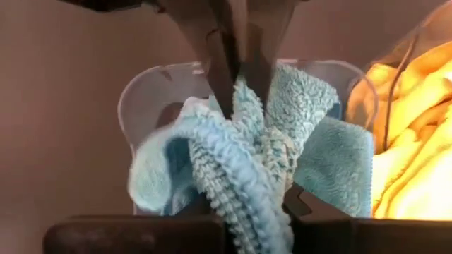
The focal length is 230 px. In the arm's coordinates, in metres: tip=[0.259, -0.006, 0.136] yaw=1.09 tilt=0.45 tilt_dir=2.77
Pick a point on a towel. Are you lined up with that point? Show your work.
Towel: pixel (333, 173)
Going straight down, the gripper lands at: (243, 156)
Gap right in the image ≈ 0.053 m
Gap up in the image ≈ -0.006 m
Image right, in the arm's axes = (cos(yaw), sin(yaw)) = (cos(1.09), sin(1.09)) = (0.462, 0.887)
Image up, in the arm's axes = (-sin(yaw), cos(yaw)) = (-0.887, 0.462)
Move = gap right * image right + gap up * image up = 0.053 * (0.462, 0.887) + (-0.006) * (-0.887, 0.462) = (0.030, 0.044) m
Goal = tip + move = (0.259, -0.006) + (0.030, 0.044) = (0.289, 0.038) m
Distance to move = sqrt(0.030^2 + 0.044^2) = 0.053 m
Lined up (within 0.02 m)? 0.053 >= 0.02, so no
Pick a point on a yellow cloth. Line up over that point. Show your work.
Yellow cloth: pixel (412, 173)
Going straight down, the gripper lands at: (243, 156)
Gap right in the image ≈ 0.119 m
Gap up in the image ≈ -0.010 m
Image right, in the arm's axes = (cos(yaw), sin(yaw)) = (cos(1.09), sin(1.09)) = (0.462, 0.887)
Image up, in the arm's axes = (-sin(yaw), cos(yaw)) = (-0.887, 0.462)
Move = gap right * image right + gap up * image up = 0.119 * (0.462, 0.887) + (-0.010) * (-0.887, 0.462) = (0.064, 0.101) m
Goal = tip + move = (0.259, -0.006) + (0.064, 0.101) = (0.323, 0.095) m
Distance to move = sqrt(0.064^2 + 0.101^2) = 0.120 m
Lined up to begin with (within 0.02 m)? 0.120 >= 0.02, so no
